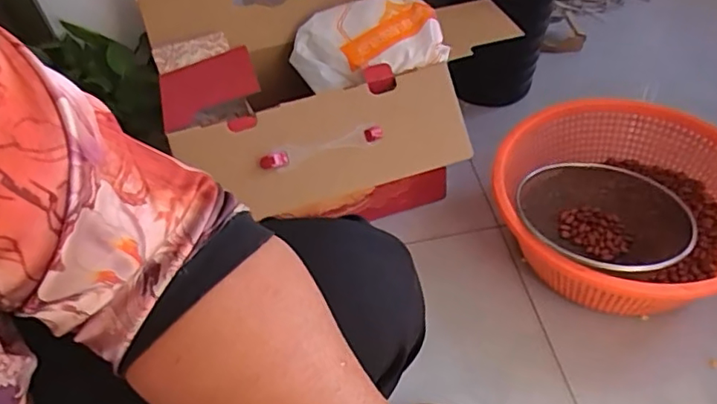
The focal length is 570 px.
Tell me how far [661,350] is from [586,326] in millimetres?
99

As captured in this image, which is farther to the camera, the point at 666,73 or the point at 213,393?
the point at 666,73

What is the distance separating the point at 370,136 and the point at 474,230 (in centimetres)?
28.5

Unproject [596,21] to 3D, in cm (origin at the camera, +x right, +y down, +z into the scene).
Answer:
(52.6, -39.7, 124.5)

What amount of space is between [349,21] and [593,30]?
2.339 feet

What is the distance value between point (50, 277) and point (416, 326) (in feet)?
0.694

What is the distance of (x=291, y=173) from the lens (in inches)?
30.33

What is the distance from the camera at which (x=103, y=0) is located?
2.894ft

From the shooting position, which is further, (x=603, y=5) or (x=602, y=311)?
(x=603, y=5)

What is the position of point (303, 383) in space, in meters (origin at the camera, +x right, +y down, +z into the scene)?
(-0.026, 0.084, 0.268)

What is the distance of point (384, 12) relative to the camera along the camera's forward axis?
30.79 inches

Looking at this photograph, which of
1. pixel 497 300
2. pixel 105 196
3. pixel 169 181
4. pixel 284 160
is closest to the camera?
pixel 105 196

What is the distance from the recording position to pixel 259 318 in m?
0.280

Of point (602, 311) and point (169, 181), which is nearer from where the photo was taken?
point (169, 181)

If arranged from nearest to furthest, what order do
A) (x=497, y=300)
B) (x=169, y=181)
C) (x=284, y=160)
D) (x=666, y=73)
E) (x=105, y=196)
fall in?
(x=105, y=196), (x=169, y=181), (x=284, y=160), (x=497, y=300), (x=666, y=73)

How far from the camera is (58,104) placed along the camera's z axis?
23.8 centimetres

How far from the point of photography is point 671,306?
2.540ft

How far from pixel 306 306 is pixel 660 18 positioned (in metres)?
1.220

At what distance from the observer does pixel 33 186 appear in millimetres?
225

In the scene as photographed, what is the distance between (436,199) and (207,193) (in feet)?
2.331

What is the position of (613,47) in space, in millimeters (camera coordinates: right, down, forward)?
(561, -340, 1239)

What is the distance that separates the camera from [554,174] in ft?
3.057

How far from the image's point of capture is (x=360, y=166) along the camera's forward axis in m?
0.763
